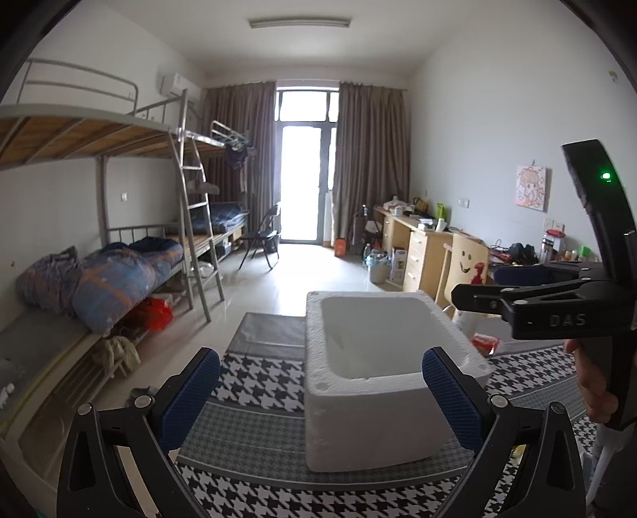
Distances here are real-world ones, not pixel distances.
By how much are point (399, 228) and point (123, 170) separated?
10.185ft

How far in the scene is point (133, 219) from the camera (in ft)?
6.876

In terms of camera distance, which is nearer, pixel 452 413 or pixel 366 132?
pixel 452 413

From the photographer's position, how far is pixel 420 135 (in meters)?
2.898

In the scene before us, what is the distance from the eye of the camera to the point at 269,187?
3505mm

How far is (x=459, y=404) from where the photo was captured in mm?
72

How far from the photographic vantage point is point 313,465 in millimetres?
216

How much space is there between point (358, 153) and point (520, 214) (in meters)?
2.692

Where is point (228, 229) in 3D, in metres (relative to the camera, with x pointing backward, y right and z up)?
(-2.913, -1.160, 0.609)

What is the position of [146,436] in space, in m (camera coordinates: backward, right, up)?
(-0.046, -0.050, -0.046)

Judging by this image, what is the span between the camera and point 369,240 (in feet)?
10.710

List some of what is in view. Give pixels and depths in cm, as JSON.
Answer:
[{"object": "white foam box", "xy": [315, 383], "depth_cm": 17.7}]

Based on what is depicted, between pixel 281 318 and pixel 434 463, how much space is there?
1.439 ft

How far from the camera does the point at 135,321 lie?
1.377 m

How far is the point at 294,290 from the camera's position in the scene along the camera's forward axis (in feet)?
8.053

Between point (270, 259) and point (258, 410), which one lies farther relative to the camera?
point (270, 259)

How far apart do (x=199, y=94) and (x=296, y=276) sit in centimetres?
326.9

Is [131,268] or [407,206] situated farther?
[407,206]
